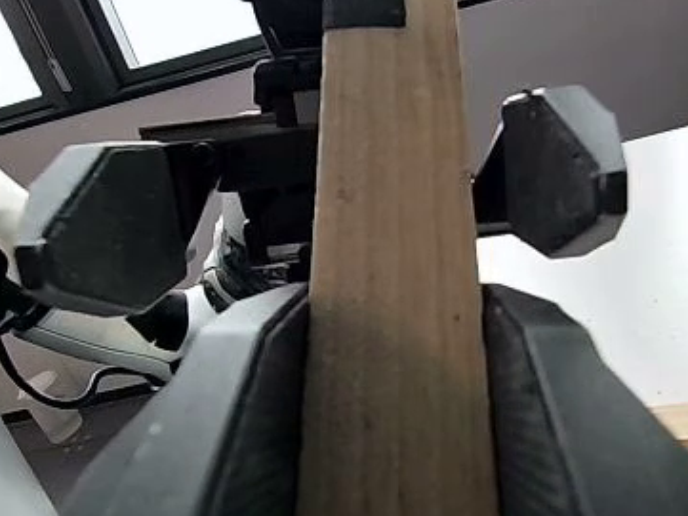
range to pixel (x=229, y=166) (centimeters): 17
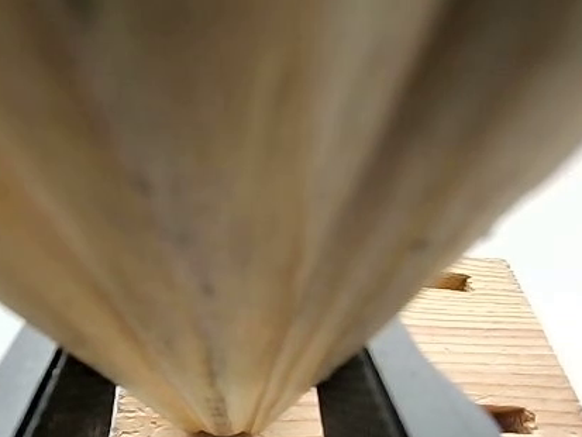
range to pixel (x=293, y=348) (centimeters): 7
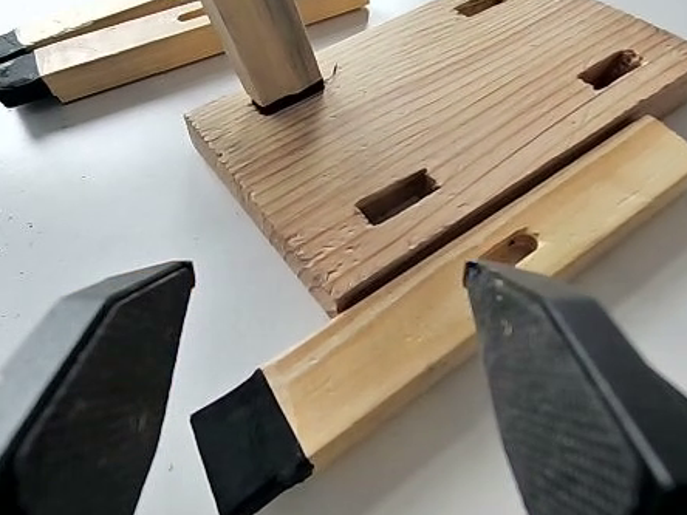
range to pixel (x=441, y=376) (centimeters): 16
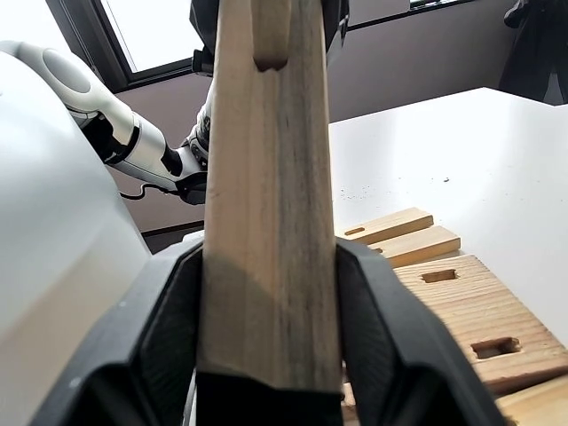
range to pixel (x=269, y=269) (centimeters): 8
